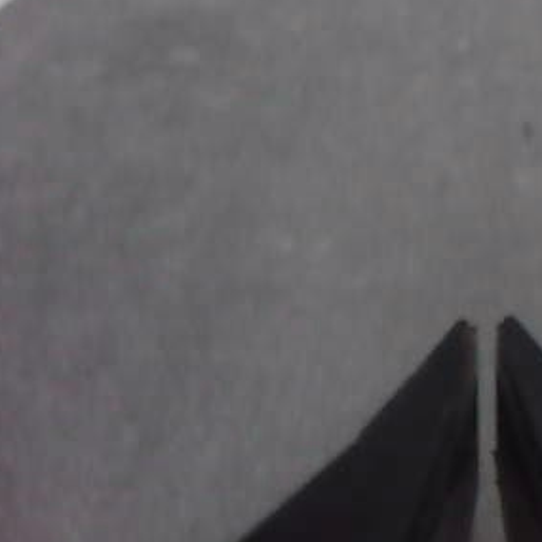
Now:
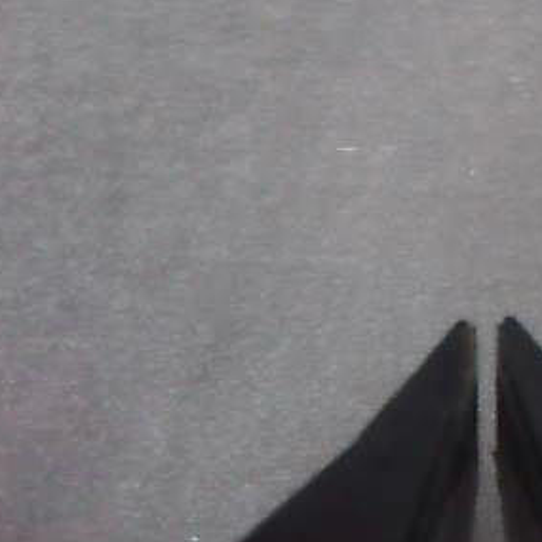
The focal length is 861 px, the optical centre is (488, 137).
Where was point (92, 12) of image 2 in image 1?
[29, 96]
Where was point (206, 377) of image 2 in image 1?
[128, 485]
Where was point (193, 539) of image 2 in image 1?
out of view
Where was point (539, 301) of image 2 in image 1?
hidden
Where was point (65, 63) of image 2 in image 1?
out of view
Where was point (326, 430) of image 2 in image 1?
out of view
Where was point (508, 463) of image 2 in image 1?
on the gripper
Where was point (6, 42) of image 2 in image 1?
out of view
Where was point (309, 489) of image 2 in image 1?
on the gripper
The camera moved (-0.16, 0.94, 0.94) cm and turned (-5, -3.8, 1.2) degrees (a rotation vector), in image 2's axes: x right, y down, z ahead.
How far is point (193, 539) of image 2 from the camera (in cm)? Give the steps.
Match in image 1: out of view, so can't triangulate
Depth by eye ≈ 21.9 cm
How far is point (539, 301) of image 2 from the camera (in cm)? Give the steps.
Match in image 1: hidden, so can't triangulate
Depth by eye ≈ 29.5 cm
